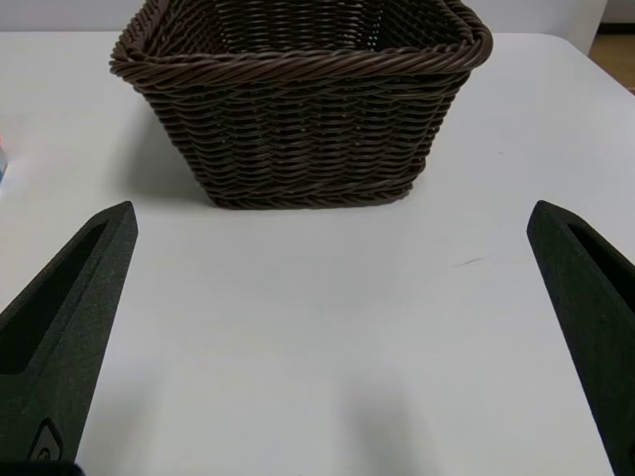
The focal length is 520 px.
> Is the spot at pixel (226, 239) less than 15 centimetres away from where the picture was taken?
No
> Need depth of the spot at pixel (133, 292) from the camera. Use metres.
0.268 metres
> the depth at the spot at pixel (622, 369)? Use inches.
3.6 inches
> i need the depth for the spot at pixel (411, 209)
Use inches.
13.3 inches
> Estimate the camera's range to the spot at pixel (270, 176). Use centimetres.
30.8 centimetres
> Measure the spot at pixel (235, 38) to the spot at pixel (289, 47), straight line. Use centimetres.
5.4 centimetres
